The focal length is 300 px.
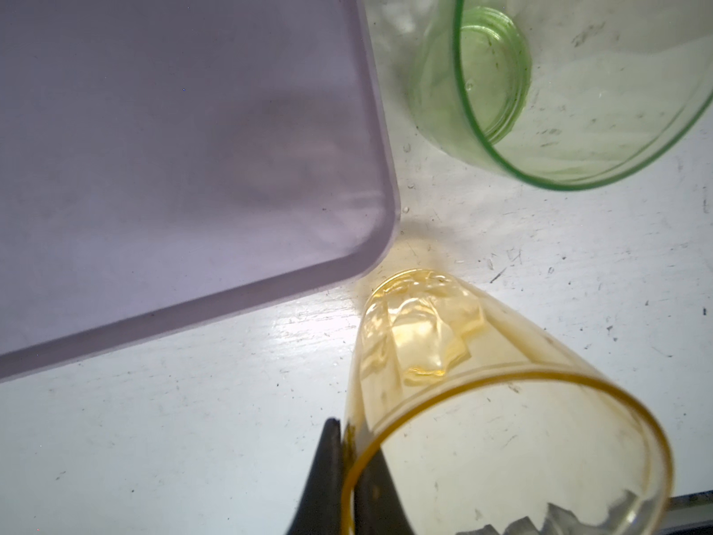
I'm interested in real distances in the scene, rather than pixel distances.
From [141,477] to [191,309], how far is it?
13.1cm

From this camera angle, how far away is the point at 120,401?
18.0 centimetres

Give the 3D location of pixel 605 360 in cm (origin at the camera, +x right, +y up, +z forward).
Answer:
(16.2, -5.6, 20.3)

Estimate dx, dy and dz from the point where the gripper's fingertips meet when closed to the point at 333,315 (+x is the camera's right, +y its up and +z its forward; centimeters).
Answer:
(-1.0, 2.3, 8.0)

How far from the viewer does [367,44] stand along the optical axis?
0.419 ft

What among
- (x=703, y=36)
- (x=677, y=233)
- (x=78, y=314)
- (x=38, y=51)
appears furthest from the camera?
(x=677, y=233)

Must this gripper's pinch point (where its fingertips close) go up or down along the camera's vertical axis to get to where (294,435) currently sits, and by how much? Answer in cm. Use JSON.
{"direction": "down", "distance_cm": 5.6}

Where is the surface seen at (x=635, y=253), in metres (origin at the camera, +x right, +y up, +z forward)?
(0.161, 0.008, 0.179)

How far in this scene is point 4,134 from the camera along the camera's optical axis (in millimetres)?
127

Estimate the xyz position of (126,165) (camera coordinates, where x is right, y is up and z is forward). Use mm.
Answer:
(-108, 45, 136)

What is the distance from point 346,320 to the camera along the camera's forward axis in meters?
0.177

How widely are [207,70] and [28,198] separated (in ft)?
0.339

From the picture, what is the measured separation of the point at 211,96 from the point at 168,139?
2.7cm

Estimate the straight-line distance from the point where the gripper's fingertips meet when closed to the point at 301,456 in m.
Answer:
0.138

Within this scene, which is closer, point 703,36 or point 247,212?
point 703,36

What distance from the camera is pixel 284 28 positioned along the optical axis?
125mm

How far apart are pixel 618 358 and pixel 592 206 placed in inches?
4.05

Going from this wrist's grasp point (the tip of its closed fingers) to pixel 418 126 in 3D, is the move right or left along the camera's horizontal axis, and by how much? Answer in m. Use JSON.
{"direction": "right", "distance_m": 0.034}

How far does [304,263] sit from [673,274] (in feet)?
0.716

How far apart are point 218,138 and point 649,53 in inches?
6.22

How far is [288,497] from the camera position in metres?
0.219

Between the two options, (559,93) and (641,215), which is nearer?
(559,93)

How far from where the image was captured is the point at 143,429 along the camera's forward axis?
0.616 ft

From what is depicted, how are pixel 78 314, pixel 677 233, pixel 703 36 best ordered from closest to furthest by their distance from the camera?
pixel 703 36, pixel 78 314, pixel 677 233

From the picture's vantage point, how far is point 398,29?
5.18 inches

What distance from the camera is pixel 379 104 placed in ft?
0.448

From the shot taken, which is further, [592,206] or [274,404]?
[274,404]
